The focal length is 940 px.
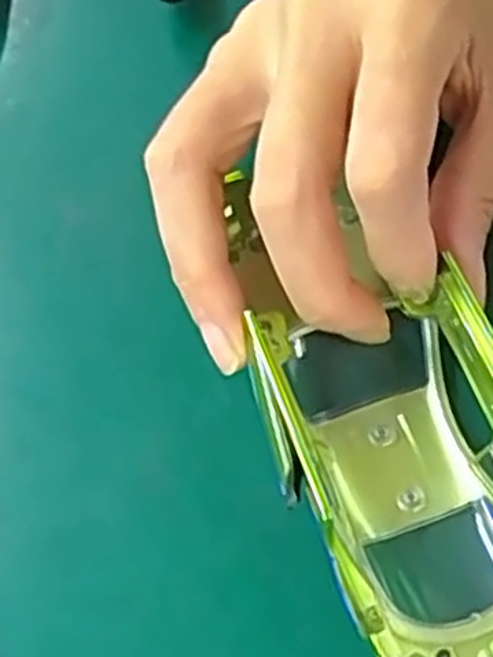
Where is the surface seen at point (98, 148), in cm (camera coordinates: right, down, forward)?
(-4.4, -5.4, 28.4)

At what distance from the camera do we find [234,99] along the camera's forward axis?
22.3 centimetres

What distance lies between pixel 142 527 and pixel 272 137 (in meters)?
0.101

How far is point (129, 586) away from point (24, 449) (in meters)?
0.045

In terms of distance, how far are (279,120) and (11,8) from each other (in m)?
0.134

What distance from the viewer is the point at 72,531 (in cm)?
23.7

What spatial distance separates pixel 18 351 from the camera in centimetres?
25.9

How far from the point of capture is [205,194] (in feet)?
0.713

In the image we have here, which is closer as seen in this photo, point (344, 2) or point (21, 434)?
point (344, 2)

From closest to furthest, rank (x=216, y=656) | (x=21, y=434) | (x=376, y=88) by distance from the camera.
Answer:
(x=376, y=88)
(x=216, y=656)
(x=21, y=434)

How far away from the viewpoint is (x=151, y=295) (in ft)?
0.865

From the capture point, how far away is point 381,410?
0.239m

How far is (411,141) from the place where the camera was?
197mm

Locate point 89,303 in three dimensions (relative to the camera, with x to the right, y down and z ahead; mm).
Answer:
(-43, -7, 265)

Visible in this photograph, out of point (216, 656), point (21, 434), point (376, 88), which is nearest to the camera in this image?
point (376, 88)

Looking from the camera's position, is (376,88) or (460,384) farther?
(460,384)

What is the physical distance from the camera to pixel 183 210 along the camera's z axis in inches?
8.49

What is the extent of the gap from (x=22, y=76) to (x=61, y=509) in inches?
5.34

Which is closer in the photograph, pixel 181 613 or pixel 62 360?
pixel 181 613

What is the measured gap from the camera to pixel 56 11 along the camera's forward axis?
30.4cm

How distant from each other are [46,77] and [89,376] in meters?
0.101

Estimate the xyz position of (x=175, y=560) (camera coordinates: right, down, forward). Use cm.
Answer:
(-1.7, 5.6, 23.3)
